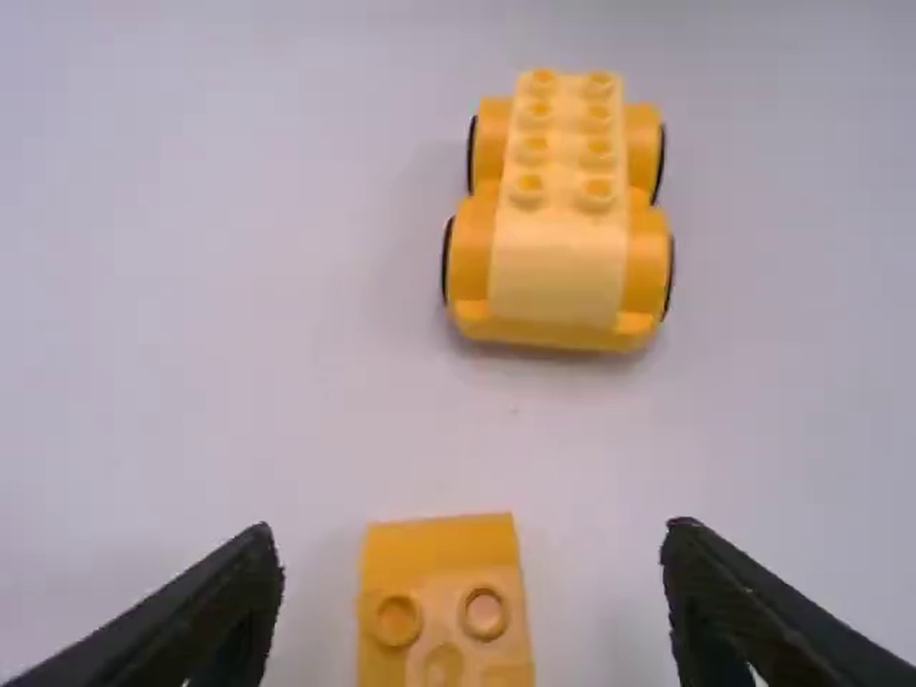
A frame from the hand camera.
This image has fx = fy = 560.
vertical error from the gripper axis to the block, wrist view: down: 1.8 centimeters
lateral correction for the block: left: 0.5 centimeters
